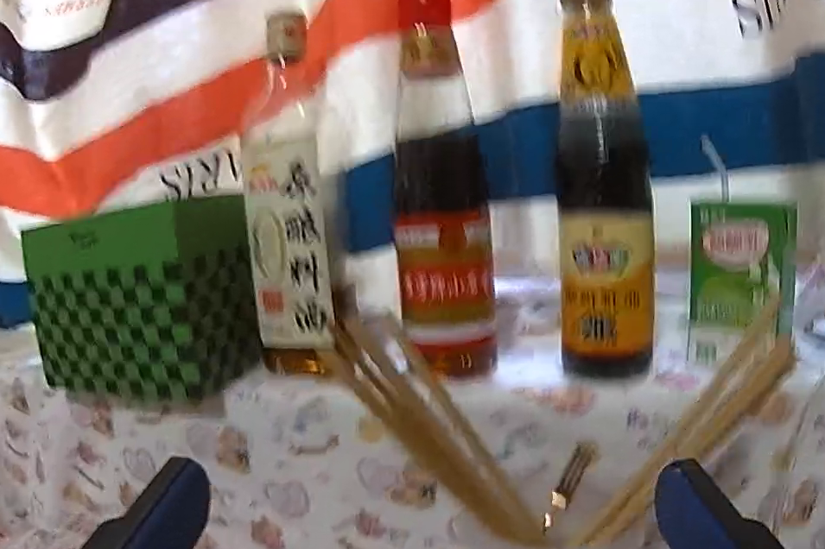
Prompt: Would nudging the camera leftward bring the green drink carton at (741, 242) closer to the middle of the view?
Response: no

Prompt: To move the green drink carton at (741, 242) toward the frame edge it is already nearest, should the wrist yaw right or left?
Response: left

